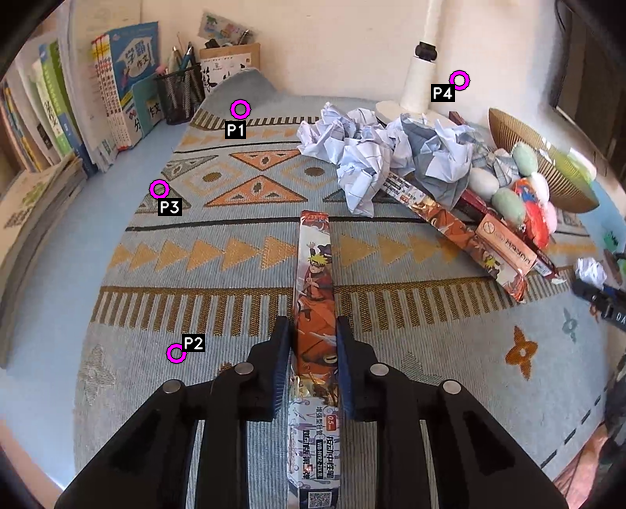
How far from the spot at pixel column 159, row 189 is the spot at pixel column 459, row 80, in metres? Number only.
0.538
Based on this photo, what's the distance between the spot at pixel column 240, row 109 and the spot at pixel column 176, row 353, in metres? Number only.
0.336
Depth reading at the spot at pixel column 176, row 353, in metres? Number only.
0.115
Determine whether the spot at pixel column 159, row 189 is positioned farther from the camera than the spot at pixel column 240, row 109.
No
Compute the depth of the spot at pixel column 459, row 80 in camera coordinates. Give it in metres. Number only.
0.301
